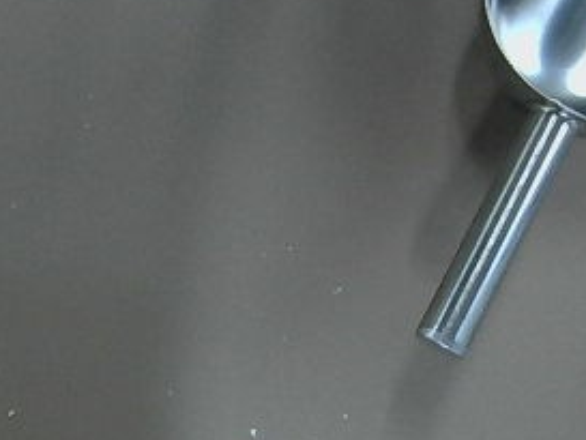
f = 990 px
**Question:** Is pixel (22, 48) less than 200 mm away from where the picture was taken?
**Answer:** no

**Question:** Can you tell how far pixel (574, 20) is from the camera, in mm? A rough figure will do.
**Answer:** Roughly 381 mm from the viewpoint.

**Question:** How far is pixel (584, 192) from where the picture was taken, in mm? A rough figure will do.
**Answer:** Approximately 403 mm.

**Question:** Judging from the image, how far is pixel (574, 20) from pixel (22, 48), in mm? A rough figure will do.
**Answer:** Estimated: 216 mm.

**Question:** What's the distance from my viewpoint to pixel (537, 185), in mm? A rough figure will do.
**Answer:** 353 mm, roughly.

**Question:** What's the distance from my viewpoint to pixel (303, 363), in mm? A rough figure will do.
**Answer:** 396 mm from the camera.

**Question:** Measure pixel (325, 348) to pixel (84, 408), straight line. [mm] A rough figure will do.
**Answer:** My estimate is 99 mm.

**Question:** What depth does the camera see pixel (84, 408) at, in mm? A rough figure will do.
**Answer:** Its depth is about 393 mm.

